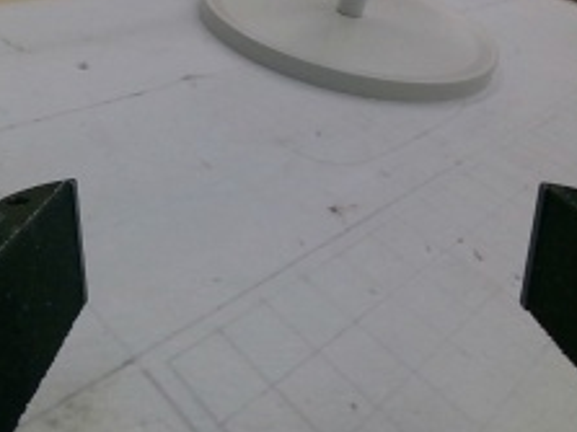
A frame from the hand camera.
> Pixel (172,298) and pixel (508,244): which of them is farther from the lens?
pixel (508,244)
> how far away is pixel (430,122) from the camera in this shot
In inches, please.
about 12.3 inches
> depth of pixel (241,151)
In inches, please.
about 9.9 inches
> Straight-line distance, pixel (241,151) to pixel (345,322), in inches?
about 3.9 inches
